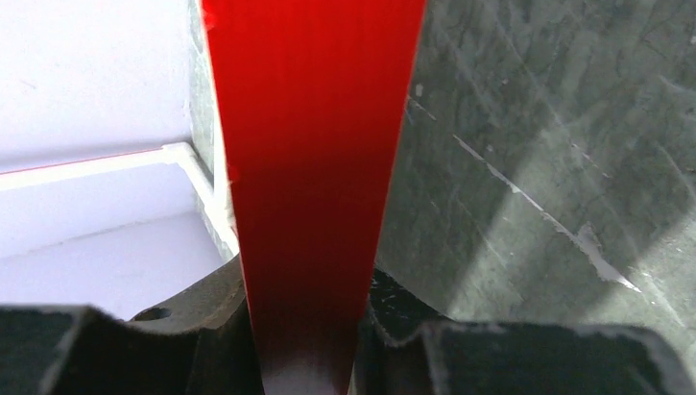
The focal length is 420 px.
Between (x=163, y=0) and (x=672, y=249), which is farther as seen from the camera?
(x=163, y=0)

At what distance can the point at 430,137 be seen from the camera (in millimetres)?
261

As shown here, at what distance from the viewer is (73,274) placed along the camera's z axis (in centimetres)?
69.6

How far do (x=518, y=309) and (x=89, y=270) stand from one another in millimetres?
727

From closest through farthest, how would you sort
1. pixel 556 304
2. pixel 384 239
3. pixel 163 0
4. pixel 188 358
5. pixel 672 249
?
pixel 188 358, pixel 672 249, pixel 556 304, pixel 384 239, pixel 163 0

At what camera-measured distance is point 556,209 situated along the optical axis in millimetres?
206

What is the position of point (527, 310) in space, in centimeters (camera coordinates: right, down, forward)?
(10.0, 6.3, 23.6)

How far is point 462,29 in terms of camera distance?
0.730 ft

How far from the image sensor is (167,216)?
83.0 cm

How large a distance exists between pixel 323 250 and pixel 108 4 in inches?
24.15

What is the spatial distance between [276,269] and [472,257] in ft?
0.692

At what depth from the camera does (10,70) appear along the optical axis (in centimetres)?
51.1

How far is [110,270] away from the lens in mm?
717

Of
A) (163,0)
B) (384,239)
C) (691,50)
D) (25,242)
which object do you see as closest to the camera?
(691,50)

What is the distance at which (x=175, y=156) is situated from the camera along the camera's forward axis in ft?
2.315

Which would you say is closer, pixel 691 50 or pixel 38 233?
pixel 691 50

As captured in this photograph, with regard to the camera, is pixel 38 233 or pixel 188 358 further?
pixel 38 233

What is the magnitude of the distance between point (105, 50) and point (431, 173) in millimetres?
526

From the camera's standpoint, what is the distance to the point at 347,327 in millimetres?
84

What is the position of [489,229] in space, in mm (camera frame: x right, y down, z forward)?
(81, 18, 242)

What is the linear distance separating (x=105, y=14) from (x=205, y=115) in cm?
18.5

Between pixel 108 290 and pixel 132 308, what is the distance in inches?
2.25

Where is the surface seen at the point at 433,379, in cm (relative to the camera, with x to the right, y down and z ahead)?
(0.8, 1.6, 3.7)
